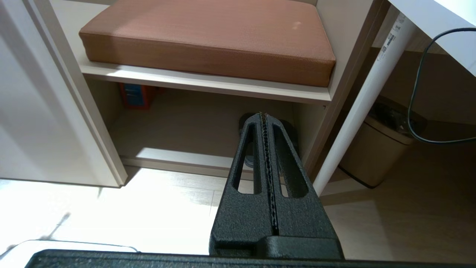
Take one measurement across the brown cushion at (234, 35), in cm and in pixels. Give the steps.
Real span ~ 67.8 cm
Edges: (91, 19), (331, 46)
Span in the image = sqrt((331 - 91)**2 + (46 - 19)**2) = 242 px
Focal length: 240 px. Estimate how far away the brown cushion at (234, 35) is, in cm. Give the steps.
Distance from the camera = focal length * real span / span in the image = 240 * 67.8 / 242 = 67.2 cm
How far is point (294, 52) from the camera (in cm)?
63.5
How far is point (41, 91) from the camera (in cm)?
59.1
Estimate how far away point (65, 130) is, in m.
0.688
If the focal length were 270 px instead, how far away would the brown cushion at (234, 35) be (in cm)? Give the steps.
Distance from the camera = focal length * real span / span in the image = 270 * 67.8 / 242 = 75.6 cm
